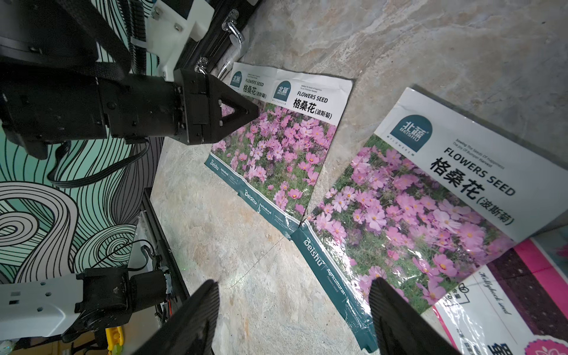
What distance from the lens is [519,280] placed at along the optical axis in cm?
11.6

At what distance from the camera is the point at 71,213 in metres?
0.523

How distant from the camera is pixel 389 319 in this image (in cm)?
7.2

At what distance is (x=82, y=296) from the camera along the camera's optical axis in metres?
0.317

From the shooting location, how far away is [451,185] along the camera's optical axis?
0.456ft

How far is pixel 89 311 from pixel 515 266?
50.4 centimetres

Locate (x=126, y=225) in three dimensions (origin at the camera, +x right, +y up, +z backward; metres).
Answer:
(-0.507, -0.146, -0.628)

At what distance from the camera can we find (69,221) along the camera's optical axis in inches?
20.75

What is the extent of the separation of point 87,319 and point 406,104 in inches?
19.98

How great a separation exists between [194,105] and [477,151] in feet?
0.776

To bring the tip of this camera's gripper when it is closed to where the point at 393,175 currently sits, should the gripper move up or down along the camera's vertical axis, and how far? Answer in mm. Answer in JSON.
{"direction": "up", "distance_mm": 51}

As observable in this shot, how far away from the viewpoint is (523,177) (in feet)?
0.392

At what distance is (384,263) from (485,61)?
0.153m

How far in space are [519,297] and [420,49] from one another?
0.558 feet

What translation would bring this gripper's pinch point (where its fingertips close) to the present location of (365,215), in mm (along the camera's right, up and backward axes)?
(67, 19, -76)

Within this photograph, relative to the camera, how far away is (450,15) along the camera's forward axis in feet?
0.495

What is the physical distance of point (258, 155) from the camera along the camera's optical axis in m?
0.267

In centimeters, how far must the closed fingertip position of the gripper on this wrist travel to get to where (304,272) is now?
12.4

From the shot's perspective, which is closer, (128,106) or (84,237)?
(128,106)

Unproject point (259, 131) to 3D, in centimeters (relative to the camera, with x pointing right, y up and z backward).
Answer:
(-3.8, 5.6, -27.2)

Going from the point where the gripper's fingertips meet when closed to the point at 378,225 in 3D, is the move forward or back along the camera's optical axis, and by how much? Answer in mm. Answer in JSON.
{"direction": "forward", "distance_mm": 70}

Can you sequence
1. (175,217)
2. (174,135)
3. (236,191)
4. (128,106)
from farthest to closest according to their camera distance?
(175,217)
(236,191)
(174,135)
(128,106)

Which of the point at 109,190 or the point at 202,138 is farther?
the point at 109,190

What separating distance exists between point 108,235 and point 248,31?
0.680 m

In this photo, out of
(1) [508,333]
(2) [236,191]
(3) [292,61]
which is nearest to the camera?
(1) [508,333]

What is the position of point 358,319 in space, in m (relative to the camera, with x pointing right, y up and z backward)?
(0.059, -0.112, -0.167)
